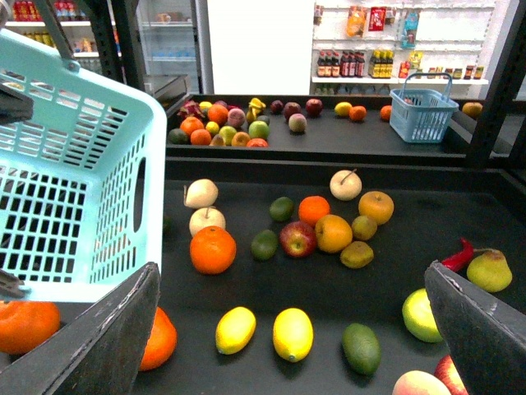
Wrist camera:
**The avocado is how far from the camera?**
I'd say 498 mm.

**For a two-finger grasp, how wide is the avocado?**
Somewhere near 57 mm.

